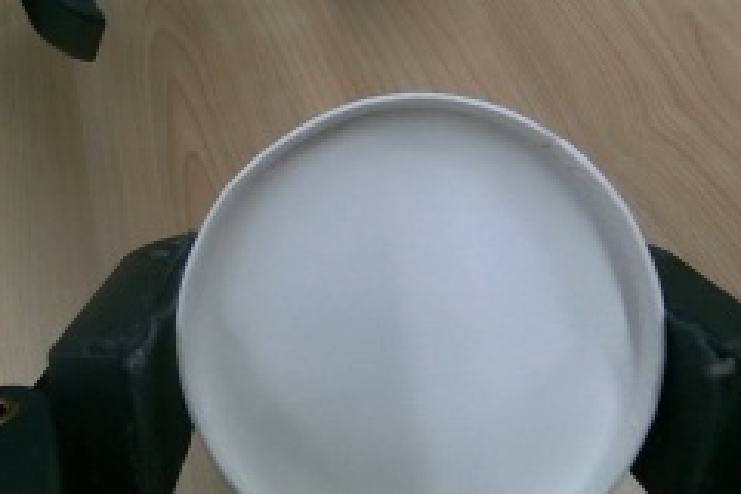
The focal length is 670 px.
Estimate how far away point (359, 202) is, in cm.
8.0
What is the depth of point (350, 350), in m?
0.078
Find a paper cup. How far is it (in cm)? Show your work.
Position in the image: (418, 316)
Opposite edges: (209, 444), (637, 230)
Span in pixels = √((637 − 209)² + (444 − 230)²) = 479 px
True span ≈ 5.4 cm
Distance = focal length × true span ÷ span in pixels = 670 × 5.4 ÷ 479 = 7.6 cm
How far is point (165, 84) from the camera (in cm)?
31.8
